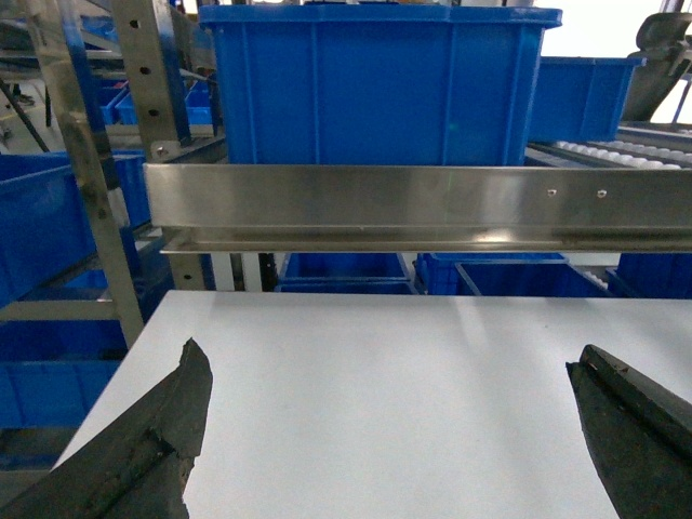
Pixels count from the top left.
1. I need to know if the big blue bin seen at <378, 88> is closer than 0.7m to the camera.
yes
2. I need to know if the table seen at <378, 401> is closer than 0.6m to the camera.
yes
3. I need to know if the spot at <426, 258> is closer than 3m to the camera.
yes
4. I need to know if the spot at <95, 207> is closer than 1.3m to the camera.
yes
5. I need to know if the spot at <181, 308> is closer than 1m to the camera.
yes
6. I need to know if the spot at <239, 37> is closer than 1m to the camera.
yes
